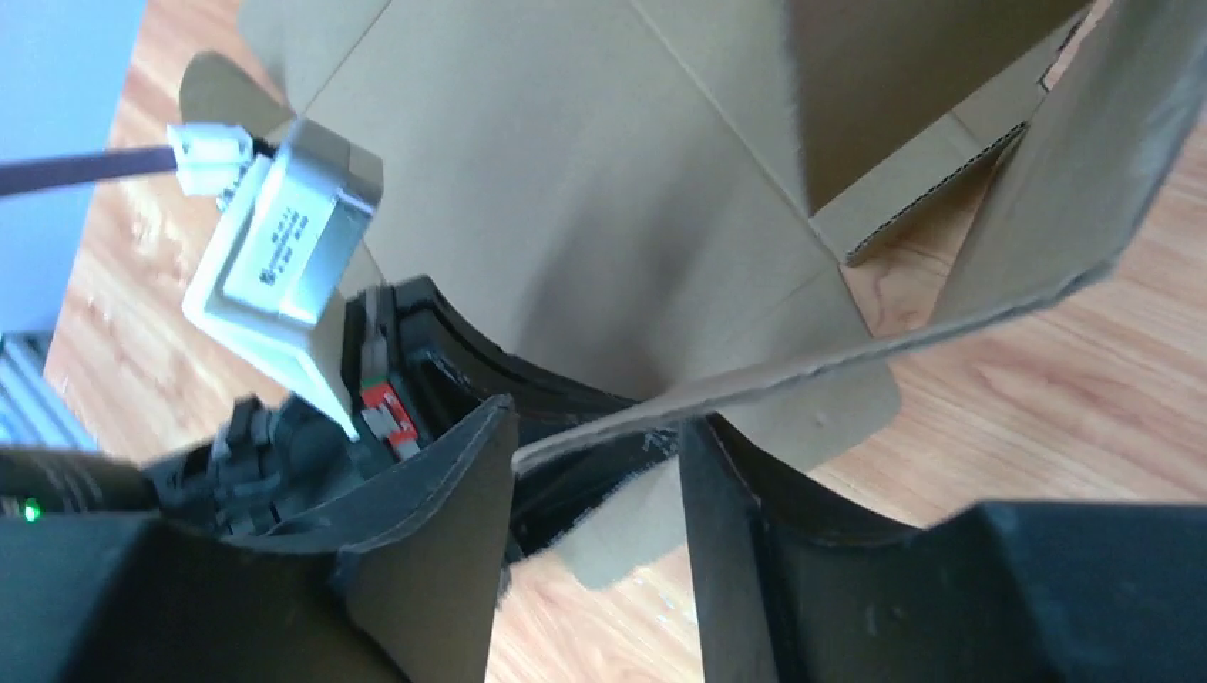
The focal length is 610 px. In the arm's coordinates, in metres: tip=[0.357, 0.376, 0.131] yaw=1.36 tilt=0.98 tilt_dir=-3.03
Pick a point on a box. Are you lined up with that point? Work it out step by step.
Box: pixel (614, 157)
Where the gripper would land if lowered vertically: (704, 389)
Gap right in the picture ~ -0.037 m
Gap up in the picture ~ 0.101 m
Picture right, in the arm's axes = (cos(yaw), sin(yaw)) = (cos(1.36), sin(1.36)) = (0.209, 0.978)
Picture up, in the arm's axes = (-sin(yaw), cos(yaw)) = (-0.978, 0.209)
Move = gap right * picture right + gap up * picture up = -0.037 * (0.209, 0.978) + 0.101 * (-0.978, 0.209) = (-0.107, -0.015) m
Target = tip + move = (0.357, 0.376) + (-0.107, -0.015) = (0.250, 0.361) m
Length of the move = sqrt((-0.107)**2 + (-0.015)**2) = 0.108 m
Lined up (within 0.02 m)? 0.108 >= 0.02, so no
